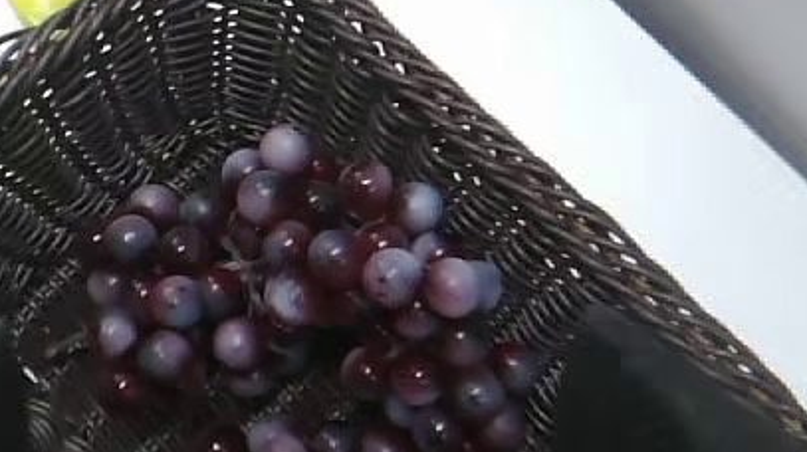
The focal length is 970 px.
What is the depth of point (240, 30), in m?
0.351
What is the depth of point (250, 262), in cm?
33.6
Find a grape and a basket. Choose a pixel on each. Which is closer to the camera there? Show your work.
Grape: at (393, 270), depth ≈ 29.6 cm
Basket: at (221, 36), depth ≈ 35.3 cm
Compare the depths: 29.6 < 35.3
Answer: grape
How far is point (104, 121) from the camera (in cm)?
34.6
